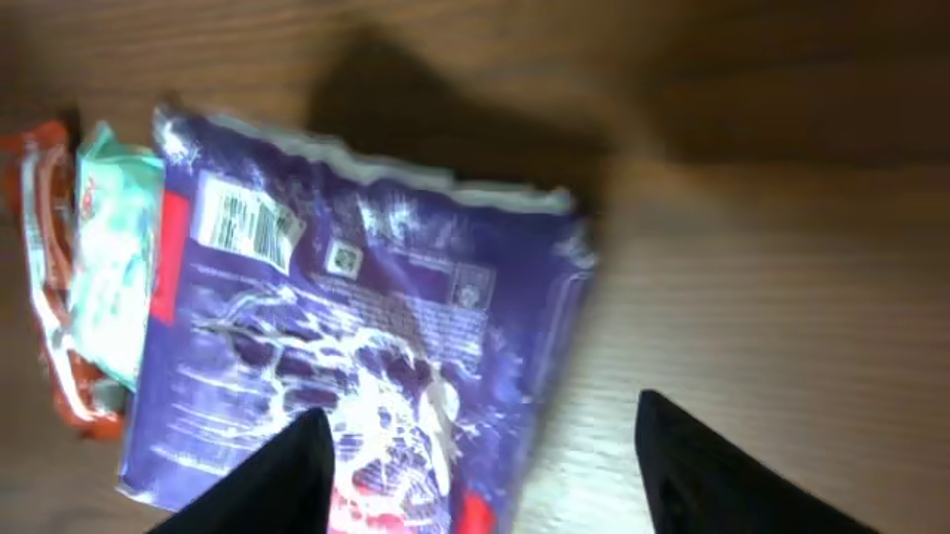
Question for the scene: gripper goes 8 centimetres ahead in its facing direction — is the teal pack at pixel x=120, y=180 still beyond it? yes
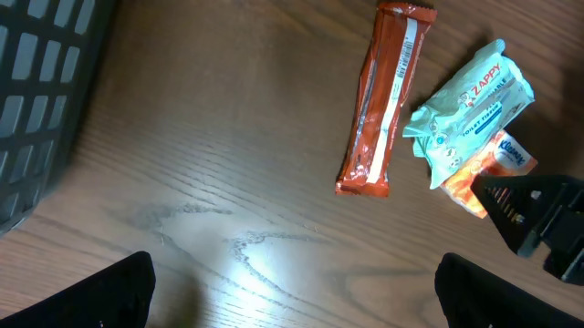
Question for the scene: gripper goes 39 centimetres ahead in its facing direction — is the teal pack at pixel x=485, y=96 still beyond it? no
